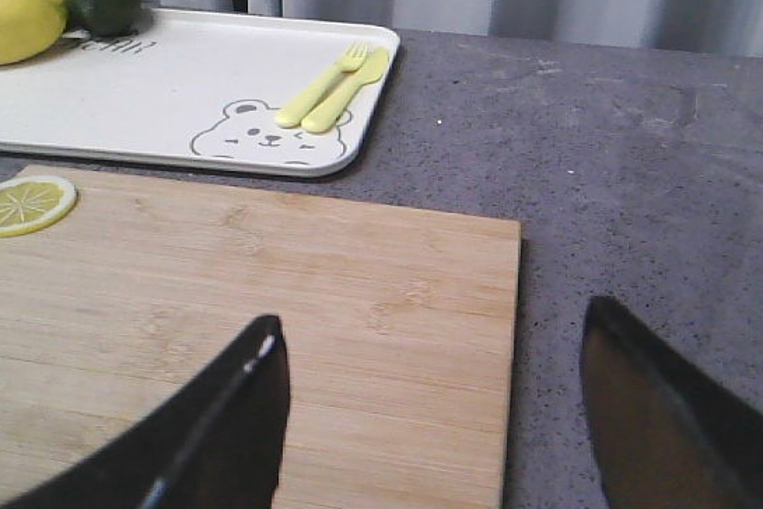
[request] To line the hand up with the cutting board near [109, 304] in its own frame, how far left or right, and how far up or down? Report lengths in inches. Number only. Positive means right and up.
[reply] -6.5, -4.7
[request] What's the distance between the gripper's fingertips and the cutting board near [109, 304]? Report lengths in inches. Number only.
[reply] 11.5
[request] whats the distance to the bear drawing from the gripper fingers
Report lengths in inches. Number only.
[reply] 17.1
